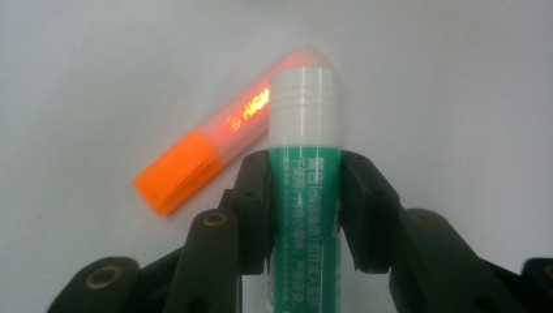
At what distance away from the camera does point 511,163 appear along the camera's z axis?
15.8cm

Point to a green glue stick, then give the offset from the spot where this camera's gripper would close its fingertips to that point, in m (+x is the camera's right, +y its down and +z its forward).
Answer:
(304,196), offset (-0.001, 0.005, -0.024)

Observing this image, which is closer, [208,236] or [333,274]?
[208,236]

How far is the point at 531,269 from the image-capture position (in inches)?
2.29

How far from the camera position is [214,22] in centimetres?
17.8

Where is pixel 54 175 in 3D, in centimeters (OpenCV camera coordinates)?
(-11.9, 1.0, 15.0)

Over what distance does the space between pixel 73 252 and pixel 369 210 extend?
146mm

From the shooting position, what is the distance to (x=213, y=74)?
0.551 ft

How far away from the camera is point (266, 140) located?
157 millimetres

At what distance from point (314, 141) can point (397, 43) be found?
12.7 centimetres

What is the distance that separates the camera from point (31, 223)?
143 mm

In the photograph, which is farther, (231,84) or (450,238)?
(231,84)

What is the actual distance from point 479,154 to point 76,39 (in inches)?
9.77

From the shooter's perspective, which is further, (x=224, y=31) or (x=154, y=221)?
(x=224, y=31)

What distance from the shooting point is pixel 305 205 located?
0.089 meters

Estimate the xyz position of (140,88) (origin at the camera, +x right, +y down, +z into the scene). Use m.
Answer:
(-0.080, -0.040, 0.165)

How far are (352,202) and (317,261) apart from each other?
0.071ft

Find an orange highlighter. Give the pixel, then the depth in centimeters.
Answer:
[215,148], 14.2 centimeters

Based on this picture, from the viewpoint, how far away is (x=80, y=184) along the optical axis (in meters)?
0.149
